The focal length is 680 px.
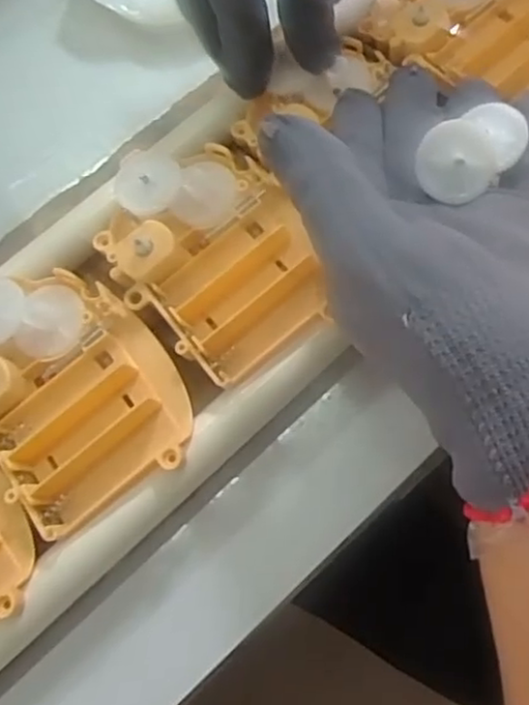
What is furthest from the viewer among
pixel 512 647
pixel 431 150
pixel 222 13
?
pixel 222 13

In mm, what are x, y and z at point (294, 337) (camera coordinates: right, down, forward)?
(11, -6, 254)

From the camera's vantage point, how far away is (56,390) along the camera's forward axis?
0.866ft

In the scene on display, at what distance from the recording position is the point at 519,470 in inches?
6.24

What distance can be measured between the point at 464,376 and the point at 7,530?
177 millimetres

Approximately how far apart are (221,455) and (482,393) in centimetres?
12.0

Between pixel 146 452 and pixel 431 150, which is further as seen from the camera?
pixel 146 452

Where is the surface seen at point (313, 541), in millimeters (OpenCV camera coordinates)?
(19, 70, 263)

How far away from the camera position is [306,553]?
0.262m

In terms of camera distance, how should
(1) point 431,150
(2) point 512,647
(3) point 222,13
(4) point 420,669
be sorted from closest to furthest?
(2) point 512,647 < (1) point 431,150 < (3) point 222,13 < (4) point 420,669

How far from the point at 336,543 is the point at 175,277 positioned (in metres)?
0.118

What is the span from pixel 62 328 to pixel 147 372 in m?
0.036

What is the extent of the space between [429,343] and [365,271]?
26 mm

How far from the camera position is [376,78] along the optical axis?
277 millimetres

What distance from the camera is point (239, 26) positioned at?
0.248 m

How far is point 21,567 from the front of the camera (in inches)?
9.80

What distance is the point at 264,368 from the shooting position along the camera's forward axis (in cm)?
25.5

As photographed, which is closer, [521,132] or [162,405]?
[521,132]

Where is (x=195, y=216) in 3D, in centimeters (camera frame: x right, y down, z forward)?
(-2.7, -5.5, 27.2)

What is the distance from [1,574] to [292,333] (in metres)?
0.130

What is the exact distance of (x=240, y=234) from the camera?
271 mm

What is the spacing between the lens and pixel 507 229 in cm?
20.1

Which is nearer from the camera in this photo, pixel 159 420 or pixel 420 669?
pixel 159 420
